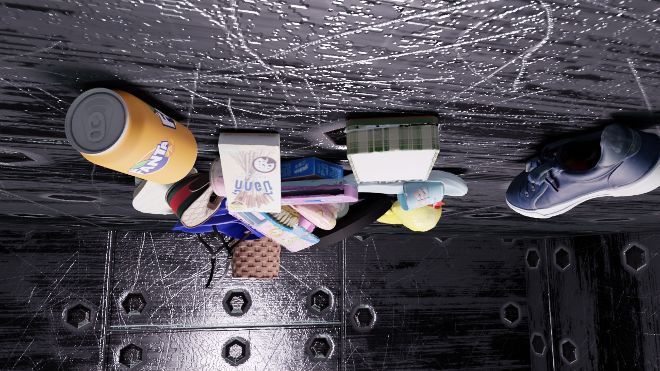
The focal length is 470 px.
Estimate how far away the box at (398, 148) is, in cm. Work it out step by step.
Edge pixels: (347, 148), (439, 149)
True size ~ 12.8 cm
Apparent size = sqrt((439 - 347)**2 + (149 - 148)**2) = 92 px
Depth = focal length * true size / apparent size = 470 * 12.8 / 92 = 65.4 cm
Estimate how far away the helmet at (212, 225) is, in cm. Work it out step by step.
Edge pixels: (206, 287), (262, 235)
True size ~ 17.2 cm
Apparent size = sqrt((262 - 206)**2 + (287 - 235)**2) = 76 px
Depth = focal length * true size / apparent size = 470 * 17.2 / 76 = 106.4 cm
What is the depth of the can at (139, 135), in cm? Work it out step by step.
Edge pixels: (66, 113), (196, 156)
True size ~ 15.1 cm
Apparent size = sqrt((196 - 66)**2 + (156 - 113)**2) = 137 px
Depth = focal length * true size / apparent size = 470 * 15.1 / 137 = 51.8 cm
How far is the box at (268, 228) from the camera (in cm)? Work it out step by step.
Edge pixels: (230, 211), (297, 251)
True size ~ 16.9 cm
Apparent size = sqrt((297 - 230)**2 + (251 - 211)**2) = 78 px
Depth = focal length * true size / apparent size = 470 * 16.9 / 78 = 101.8 cm
